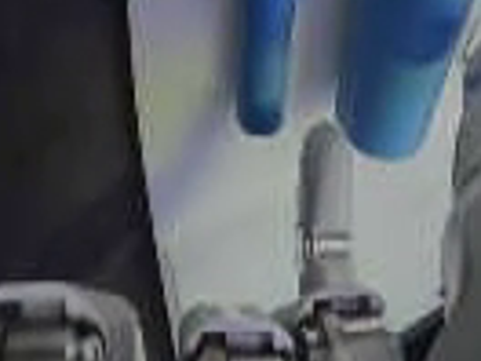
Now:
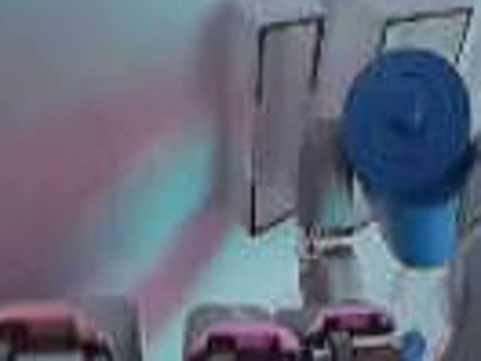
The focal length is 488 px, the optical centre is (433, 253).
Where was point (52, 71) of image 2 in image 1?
out of view
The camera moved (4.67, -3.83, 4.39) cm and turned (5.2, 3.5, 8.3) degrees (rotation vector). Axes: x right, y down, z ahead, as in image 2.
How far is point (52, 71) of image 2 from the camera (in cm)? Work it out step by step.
Match in image 1: out of view, so can't triangulate
Depth: about 7.9 cm
